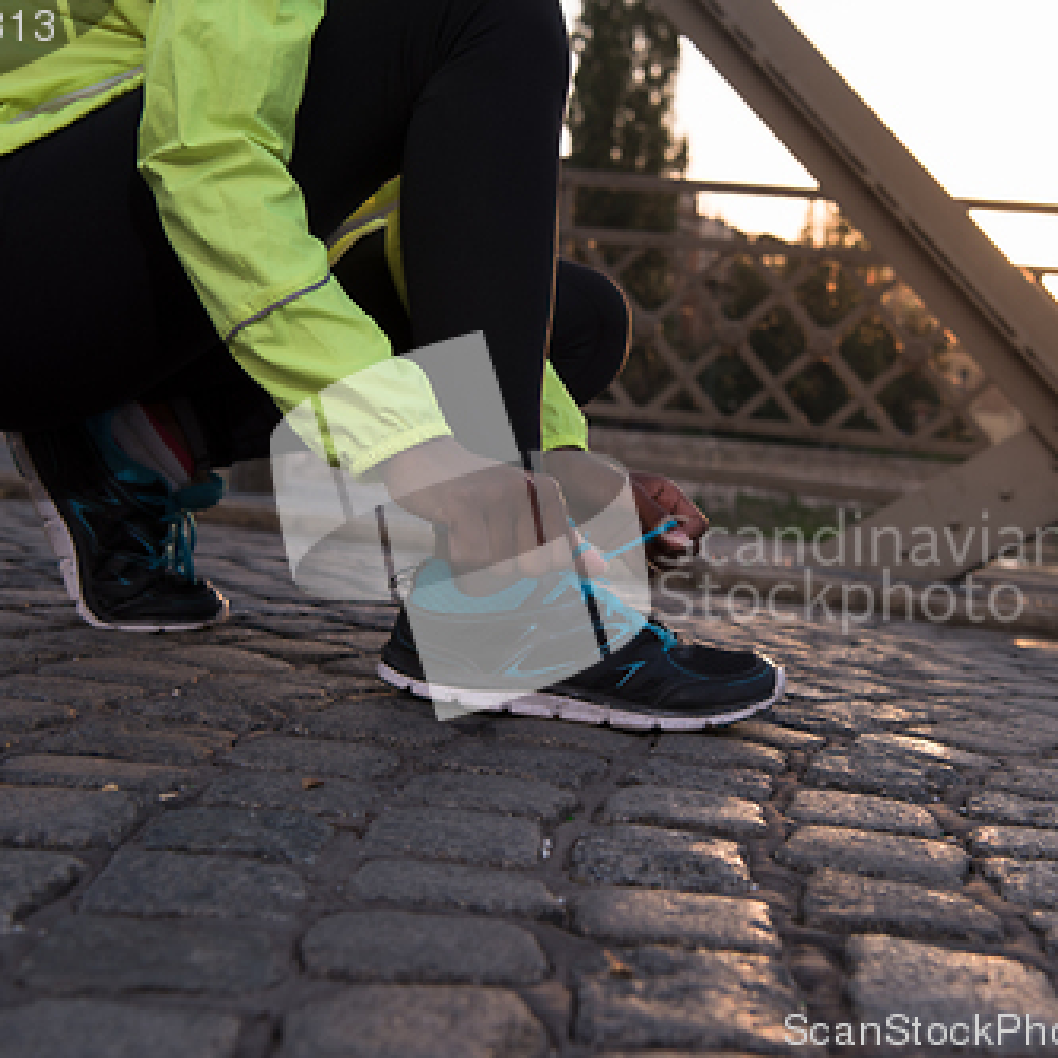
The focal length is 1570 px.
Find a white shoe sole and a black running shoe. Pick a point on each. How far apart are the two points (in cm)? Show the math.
White shoe sole: pixel (570, 706), depth ≈ 103.5 cm
Black running shoe: pixel (583, 691), depth ≈ 103.2 cm
Offset across the image ≈ 1.4 cm
Depth offset = 103.5 - 103.2 = 0.3 cm
Distance = √(offset across the image² + depth offset²) = √(1.4² + 0.3²) = 1.4 cm
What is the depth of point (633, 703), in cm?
103.5
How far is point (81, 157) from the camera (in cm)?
92.5
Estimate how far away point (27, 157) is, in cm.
93.2
